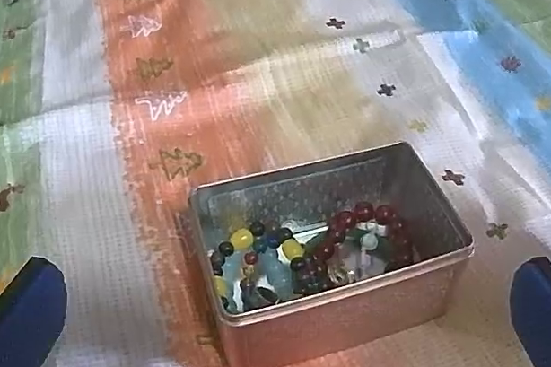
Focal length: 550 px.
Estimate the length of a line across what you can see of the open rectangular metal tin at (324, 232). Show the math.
Physical size ≈ 11.2 cm
Opposite edges: (305, 164), (357, 345)
Apparent size = sqrt((357 - 305)^2 + (345 - 164)^2) = 188 px
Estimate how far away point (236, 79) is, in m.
0.476
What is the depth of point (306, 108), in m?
0.461
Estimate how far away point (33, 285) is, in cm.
9.7
